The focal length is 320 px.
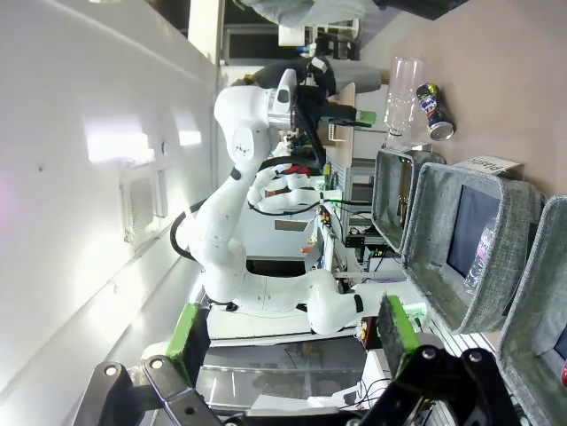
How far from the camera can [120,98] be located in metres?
2.393

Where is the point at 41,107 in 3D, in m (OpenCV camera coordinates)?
(-1.429, -0.651, 1.428)

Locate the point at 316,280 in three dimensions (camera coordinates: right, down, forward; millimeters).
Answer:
(104, 197, 1007)

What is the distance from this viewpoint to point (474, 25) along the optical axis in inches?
18.00

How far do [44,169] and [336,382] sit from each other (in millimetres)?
3615

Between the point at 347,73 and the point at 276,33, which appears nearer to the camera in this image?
the point at 347,73

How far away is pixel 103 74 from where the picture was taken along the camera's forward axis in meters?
2.065

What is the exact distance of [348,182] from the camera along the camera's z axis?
7.404ft

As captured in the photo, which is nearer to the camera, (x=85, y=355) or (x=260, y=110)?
(x=260, y=110)

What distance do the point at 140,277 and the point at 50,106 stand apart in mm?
1752

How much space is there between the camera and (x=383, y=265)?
2.432m

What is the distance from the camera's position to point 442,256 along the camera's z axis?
60.7 centimetres

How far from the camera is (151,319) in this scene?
2.919 m

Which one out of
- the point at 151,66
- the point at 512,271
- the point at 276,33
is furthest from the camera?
the point at 276,33

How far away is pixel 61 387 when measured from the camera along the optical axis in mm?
1457

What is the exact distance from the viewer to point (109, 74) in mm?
2167

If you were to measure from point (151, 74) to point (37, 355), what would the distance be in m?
2.786

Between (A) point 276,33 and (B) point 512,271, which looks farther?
(A) point 276,33

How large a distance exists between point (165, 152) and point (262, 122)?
309.6 centimetres

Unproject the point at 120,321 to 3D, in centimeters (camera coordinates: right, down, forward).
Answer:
(-134.7, 84.4, 231.7)

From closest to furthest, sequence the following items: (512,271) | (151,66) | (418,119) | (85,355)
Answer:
(512,271), (418,119), (85,355), (151,66)

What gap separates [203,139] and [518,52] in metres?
4.825

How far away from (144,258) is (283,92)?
273.0 centimetres
